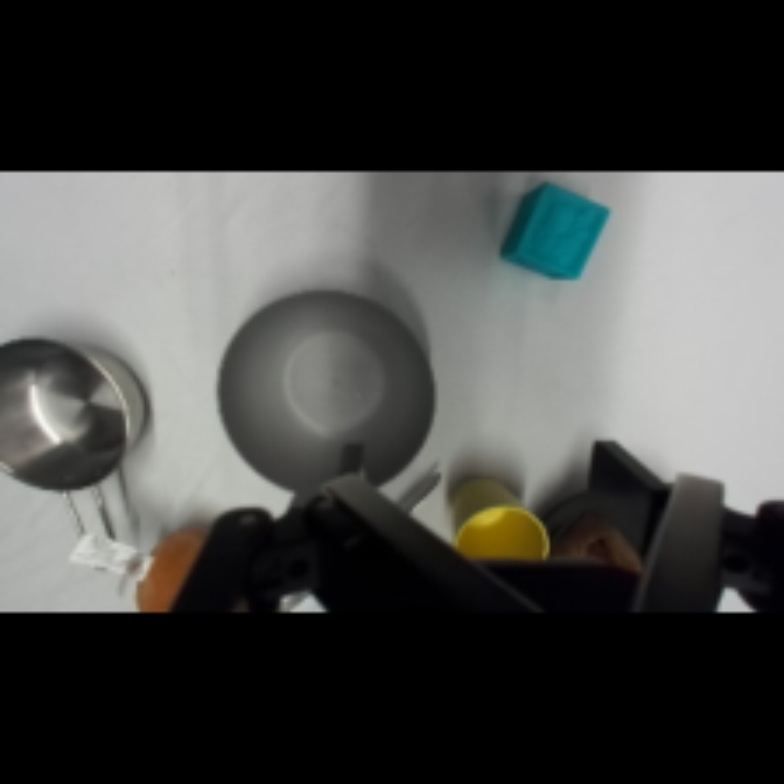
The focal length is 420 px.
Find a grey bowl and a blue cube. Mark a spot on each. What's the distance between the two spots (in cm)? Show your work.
Grey bowl: at (306, 379), depth ≈ 39.1 cm
Blue cube: at (554, 232), depth ≈ 32.1 cm
Offset across the image ≈ 23.0 cm
Depth offset = 39.1 − 32.1 = 7.0 cm
Straight-line distance = √(offset across the image² + depth offset²) = √(23.0² + 7.0²) = 24.0 cm
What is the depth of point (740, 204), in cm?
36.8
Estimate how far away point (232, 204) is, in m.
0.357
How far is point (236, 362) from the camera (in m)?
0.342
